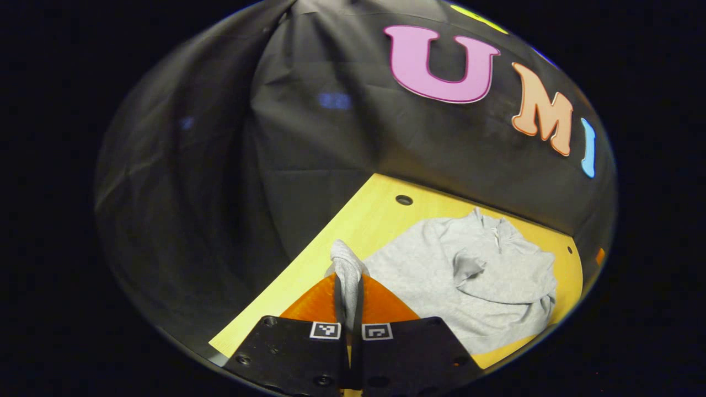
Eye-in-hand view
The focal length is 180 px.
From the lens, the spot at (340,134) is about 52 cm away.
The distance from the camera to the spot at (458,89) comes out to 32 cm.
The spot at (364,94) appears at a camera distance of 42 cm.
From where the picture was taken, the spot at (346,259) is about 15 cm away.
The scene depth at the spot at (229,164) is 43 cm.
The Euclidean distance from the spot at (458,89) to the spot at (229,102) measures 63 cm.
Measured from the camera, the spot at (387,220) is 42 cm away.
